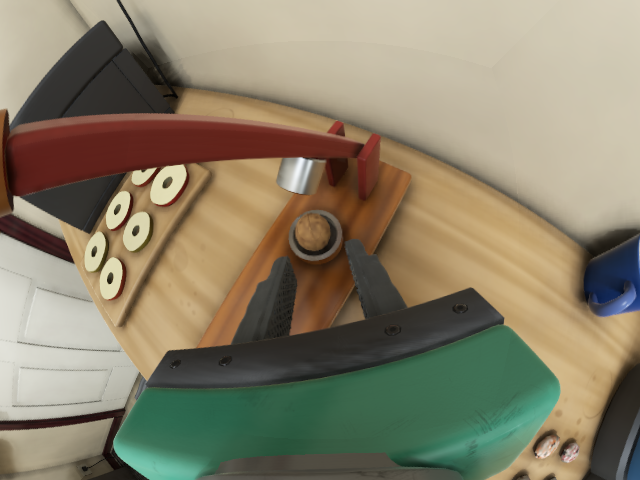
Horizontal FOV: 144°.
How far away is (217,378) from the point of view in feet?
0.199

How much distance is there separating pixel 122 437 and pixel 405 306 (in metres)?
0.103

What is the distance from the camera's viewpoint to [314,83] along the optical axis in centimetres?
26.9

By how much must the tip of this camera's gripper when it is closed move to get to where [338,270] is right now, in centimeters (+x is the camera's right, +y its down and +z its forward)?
(1.6, 1.0, 3.9)

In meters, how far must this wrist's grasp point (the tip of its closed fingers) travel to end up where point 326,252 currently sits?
0.033

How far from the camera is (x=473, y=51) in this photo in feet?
0.435

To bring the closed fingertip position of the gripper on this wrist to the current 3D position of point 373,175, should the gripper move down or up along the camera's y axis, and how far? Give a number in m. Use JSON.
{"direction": "up", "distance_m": 0.075}

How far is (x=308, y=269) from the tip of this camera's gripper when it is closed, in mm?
46

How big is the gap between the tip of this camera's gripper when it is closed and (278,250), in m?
0.068

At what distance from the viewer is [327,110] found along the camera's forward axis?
305 millimetres

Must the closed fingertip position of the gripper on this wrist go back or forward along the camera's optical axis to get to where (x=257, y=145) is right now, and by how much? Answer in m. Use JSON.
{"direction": "back", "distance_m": 0.095}

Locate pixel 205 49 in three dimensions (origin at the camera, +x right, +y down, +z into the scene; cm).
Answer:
(-17.6, -29.2, 28.5)

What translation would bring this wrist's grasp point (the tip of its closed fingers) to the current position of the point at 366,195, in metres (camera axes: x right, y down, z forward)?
(0.043, -0.059, 0.049)

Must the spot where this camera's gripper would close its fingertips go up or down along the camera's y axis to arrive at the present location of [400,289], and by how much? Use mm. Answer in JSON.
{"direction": "down", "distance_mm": 29}

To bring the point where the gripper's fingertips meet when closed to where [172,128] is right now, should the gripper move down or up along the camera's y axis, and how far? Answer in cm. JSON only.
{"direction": "up", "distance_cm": 4.7}

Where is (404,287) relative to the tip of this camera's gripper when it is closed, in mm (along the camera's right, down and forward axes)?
(79, 28, 42)

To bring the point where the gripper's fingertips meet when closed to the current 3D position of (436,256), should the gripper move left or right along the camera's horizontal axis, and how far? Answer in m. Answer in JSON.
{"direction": "right", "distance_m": 0.114}

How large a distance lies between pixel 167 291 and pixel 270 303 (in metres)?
0.217

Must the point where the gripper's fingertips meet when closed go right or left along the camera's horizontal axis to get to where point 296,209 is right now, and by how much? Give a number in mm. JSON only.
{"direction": "left", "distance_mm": 24}

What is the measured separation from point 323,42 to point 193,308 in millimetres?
316
